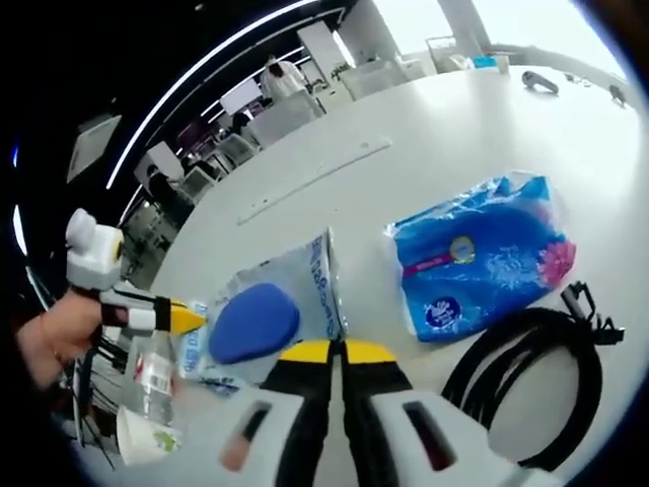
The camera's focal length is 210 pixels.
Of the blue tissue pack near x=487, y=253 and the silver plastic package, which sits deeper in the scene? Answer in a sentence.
I think the silver plastic package.
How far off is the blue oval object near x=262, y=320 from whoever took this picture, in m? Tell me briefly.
0.163m or so.
